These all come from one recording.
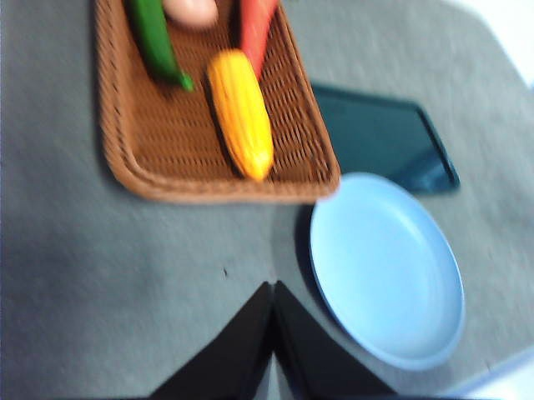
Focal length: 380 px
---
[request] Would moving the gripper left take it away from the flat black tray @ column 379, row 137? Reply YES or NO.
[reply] YES.
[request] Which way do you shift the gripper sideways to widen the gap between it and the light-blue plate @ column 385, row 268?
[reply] left
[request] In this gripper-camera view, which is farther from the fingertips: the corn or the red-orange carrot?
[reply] red-orange carrot
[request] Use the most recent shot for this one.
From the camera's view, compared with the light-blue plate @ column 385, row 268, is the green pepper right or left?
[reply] left
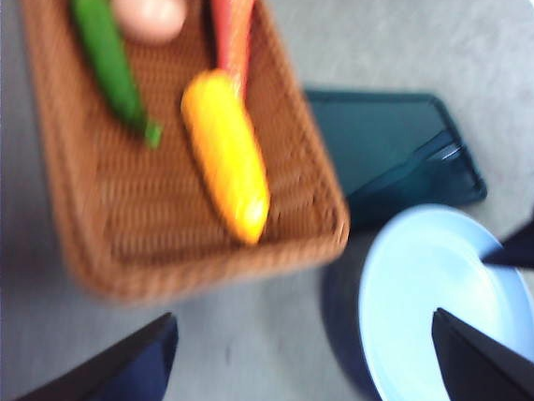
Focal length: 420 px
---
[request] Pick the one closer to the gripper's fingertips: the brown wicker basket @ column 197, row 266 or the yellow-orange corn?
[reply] brown wicker basket
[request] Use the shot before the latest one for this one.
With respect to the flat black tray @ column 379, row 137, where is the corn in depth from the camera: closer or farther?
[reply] closer
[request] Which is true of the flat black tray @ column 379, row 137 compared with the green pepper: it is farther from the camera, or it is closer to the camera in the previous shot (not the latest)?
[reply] farther
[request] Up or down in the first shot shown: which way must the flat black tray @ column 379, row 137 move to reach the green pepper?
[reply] up
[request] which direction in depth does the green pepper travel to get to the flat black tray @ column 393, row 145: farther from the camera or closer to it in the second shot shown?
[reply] farther
